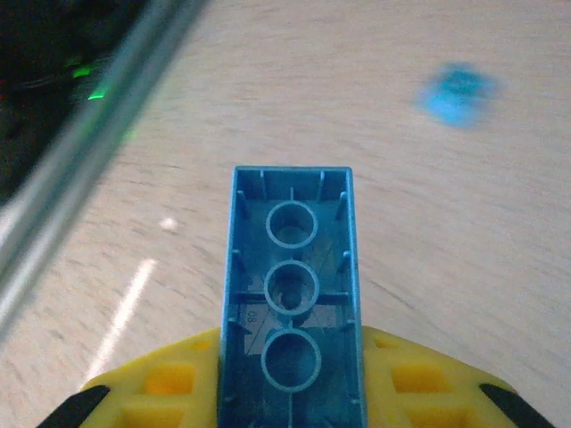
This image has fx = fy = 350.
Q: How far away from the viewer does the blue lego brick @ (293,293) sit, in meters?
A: 0.087 meters
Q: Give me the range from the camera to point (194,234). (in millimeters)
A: 198 millimeters
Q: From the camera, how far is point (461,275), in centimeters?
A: 19.4 centimeters
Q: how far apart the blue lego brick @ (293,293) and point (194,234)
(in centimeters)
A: 12.4 centimeters
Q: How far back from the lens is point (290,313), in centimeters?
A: 7.5 centimeters
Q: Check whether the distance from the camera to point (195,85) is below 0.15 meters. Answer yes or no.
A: no
